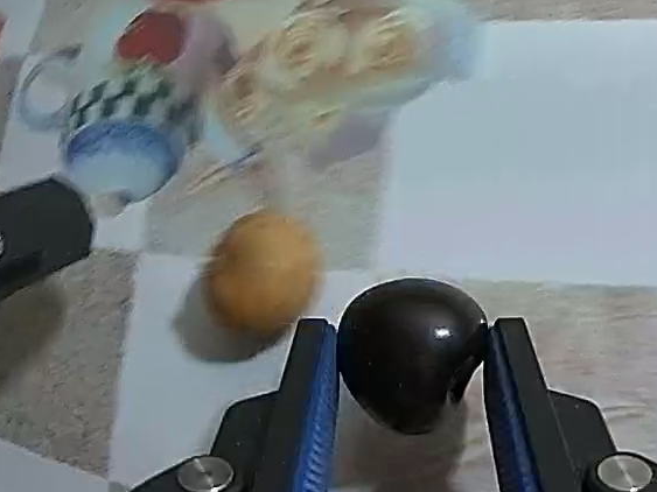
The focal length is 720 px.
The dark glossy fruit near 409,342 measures 2.4 centimeters across.
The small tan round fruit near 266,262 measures 2.4 centimeters across.
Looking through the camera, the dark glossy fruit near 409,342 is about 11.2 centimeters away.
